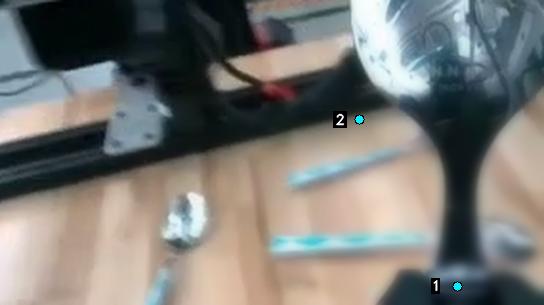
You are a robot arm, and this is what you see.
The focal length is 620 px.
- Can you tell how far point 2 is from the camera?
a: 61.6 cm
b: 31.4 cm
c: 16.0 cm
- a: 61.6 cm
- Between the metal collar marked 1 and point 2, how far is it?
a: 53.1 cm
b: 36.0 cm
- a: 53.1 cm
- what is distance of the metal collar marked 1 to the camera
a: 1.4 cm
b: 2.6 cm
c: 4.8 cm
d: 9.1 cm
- d: 9.1 cm
